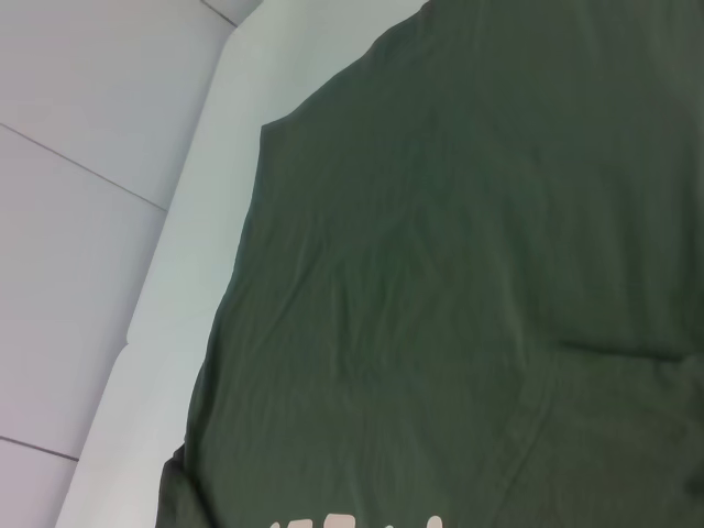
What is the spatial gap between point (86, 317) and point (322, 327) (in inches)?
19.79

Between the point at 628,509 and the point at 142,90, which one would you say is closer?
the point at 628,509

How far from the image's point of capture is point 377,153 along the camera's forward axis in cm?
59.2

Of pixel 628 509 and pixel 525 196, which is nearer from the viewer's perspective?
pixel 628 509

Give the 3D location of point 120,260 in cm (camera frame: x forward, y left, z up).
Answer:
(95.6, 33.9, 0.9)

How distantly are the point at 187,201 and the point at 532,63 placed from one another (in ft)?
1.999

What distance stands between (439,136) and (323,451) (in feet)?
0.840

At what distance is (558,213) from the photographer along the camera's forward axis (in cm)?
39.5

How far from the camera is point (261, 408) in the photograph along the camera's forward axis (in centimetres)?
55.7

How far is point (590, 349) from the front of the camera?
33.6cm

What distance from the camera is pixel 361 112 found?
653 mm

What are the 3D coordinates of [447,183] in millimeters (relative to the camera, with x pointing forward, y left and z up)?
(493, -66, 62)

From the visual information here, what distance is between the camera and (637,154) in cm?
36.9

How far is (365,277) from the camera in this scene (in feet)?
1.712

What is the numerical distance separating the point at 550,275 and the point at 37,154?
30.76 inches

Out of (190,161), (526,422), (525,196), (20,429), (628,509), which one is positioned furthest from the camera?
(190,161)

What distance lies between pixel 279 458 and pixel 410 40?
15.72 inches

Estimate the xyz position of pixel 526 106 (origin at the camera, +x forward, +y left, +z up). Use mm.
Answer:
(461, -116, 111)

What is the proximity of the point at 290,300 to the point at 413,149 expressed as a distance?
17.3cm

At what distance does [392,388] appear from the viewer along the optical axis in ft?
1.444

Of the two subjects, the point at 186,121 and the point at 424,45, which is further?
the point at 186,121

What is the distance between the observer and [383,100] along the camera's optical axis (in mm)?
628

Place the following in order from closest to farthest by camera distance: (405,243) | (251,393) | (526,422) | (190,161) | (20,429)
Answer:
1. (526,422)
2. (405,243)
3. (251,393)
4. (20,429)
5. (190,161)
